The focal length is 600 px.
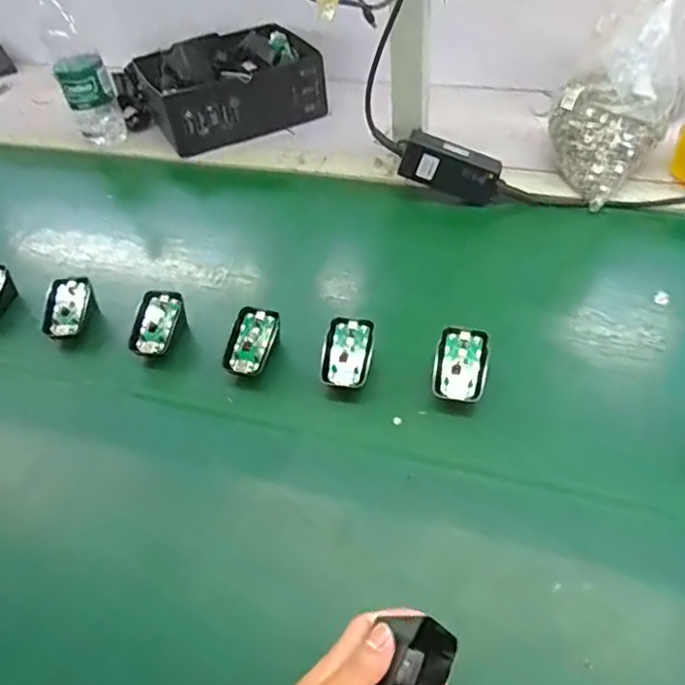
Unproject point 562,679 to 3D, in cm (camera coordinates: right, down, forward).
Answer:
(14.0, 21.5, 38.2)

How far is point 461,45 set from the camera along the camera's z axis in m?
0.95

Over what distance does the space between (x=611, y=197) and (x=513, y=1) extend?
420 mm

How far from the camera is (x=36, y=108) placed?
1.07 m

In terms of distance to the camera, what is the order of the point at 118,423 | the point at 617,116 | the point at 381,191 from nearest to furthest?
1. the point at 118,423
2. the point at 617,116
3. the point at 381,191

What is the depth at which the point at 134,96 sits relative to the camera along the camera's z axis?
0.96 metres

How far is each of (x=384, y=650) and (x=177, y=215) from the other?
80.7 centimetres

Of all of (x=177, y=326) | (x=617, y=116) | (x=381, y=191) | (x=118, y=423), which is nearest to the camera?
(x=118, y=423)

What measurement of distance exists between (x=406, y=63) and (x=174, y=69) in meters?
0.38

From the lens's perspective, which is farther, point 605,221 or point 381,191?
point 381,191

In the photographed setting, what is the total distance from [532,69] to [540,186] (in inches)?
14.67

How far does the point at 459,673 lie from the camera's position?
0.39m

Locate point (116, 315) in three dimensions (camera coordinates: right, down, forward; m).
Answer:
(-0.242, -0.029, 0.640)

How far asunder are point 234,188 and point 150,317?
16.20 inches

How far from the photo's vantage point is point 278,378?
0.60m

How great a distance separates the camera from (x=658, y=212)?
0.70 metres

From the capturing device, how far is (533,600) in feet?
1.33

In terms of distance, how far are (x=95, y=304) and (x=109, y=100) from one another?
39.6 cm

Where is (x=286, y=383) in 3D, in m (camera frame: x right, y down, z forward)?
(-0.056, 0.041, 0.596)

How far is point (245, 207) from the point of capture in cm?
98.3

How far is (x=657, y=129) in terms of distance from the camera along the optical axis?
69.9cm

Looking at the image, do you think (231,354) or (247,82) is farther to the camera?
(247,82)

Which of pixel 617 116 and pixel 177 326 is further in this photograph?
pixel 617 116
